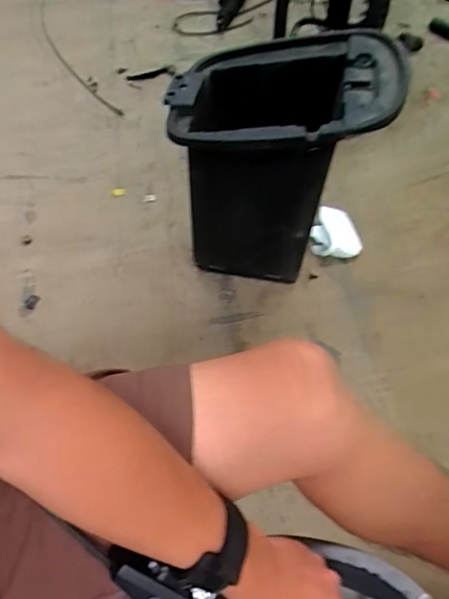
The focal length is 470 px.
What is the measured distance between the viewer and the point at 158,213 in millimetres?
938

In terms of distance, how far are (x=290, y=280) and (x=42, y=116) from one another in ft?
2.442

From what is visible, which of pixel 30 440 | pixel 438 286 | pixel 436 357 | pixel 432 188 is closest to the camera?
pixel 30 440

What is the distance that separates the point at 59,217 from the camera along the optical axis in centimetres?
95.3

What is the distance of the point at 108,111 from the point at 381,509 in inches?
41.35

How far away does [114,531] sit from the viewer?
0.303 metres

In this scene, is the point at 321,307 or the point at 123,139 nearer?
the point at 321,307

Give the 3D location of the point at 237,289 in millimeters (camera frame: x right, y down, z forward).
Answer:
(24, -18, 832)

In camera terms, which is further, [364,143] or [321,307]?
[364,143]

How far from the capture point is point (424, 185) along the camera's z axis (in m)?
1.004

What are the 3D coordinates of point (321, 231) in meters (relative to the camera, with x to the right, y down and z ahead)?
(0.184, -0.128, 0.881)

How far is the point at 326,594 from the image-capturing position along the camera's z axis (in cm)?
38.2

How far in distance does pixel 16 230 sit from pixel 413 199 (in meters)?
0.804

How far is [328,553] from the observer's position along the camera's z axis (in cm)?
44.3

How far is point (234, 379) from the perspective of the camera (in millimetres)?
387

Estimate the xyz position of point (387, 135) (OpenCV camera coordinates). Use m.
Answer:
(0.381, -0.382, 1.087)

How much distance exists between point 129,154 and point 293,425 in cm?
84.1

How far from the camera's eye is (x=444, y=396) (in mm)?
724

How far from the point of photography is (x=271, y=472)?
0.403 metres

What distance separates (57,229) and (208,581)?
2.489 feet

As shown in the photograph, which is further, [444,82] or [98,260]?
[444,82]

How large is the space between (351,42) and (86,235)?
1.865 feet

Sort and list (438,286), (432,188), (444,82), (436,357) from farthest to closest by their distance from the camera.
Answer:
(444,82) > (432,188) > (438,286) > (436,357)
